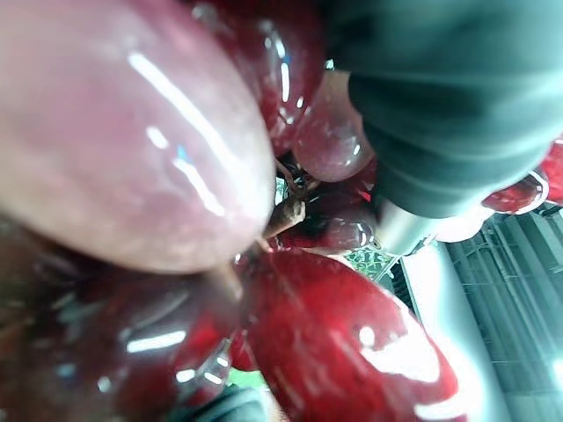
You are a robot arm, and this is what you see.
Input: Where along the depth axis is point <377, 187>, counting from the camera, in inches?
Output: 3.3
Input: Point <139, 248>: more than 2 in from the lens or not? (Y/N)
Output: Y.
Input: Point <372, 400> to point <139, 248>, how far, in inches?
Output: 2.5
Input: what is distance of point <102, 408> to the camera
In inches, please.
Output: 2.7
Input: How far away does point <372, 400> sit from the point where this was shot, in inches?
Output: 2.5
